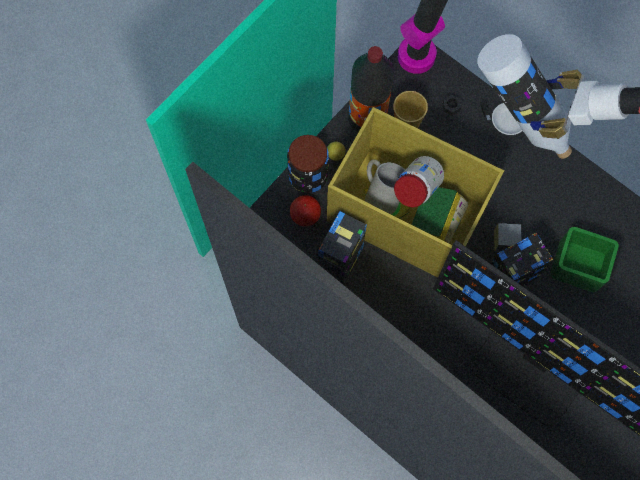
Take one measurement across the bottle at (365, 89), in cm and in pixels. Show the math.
Real span ≈ 8.2 cm
Edge pixels: (351, 88), (390, 91)
Span in the image = √((390 − 351)² + (91 − 88)²) = 39 px
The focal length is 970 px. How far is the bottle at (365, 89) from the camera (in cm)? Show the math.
Depth = focal length × real span / span in the image = 970 × 8.2 / 39 = 203.9 cm
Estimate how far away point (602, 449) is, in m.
2.03
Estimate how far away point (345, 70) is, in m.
3.26
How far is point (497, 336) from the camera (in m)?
2.09
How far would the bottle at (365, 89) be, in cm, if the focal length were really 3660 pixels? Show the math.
Depth = focal length × real span / span in the image = 3660 × 8.2 / 39 = 769.5 cm
